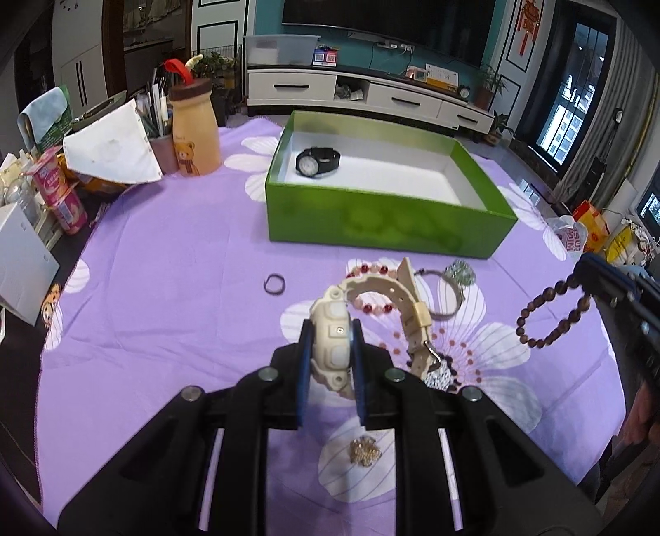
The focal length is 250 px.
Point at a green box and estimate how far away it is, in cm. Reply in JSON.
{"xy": [310, 212], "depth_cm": 23.2}
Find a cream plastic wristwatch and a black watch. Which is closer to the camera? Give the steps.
Cream plastic wristwatch: at (328, 313), depth ≈ 10.4 cm
Black watch: at (314, 161), depth ≈ 32.3 cm
Comparison: 10.4 < 32.3
Answer: cream plastic wristwatch
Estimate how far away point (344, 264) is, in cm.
25.6
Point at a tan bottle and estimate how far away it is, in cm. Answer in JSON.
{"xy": [193, 127], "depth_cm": 27.2}
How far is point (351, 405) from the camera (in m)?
0.17
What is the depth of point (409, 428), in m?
0.06
